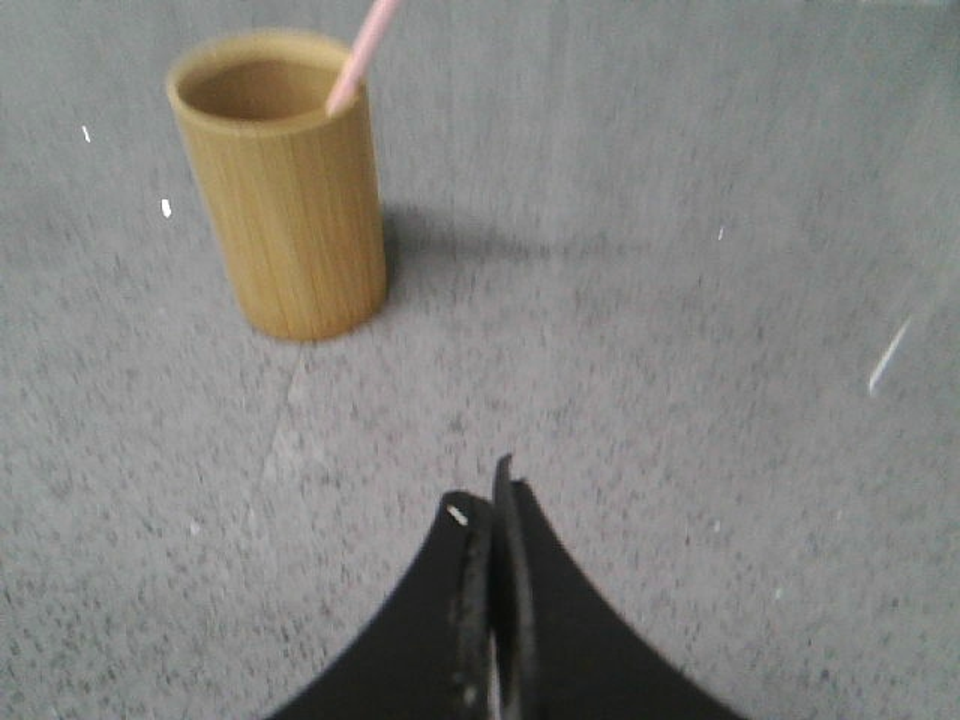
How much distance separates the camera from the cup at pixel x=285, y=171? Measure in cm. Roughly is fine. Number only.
30
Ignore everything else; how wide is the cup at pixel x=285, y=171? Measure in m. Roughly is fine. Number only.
0.08
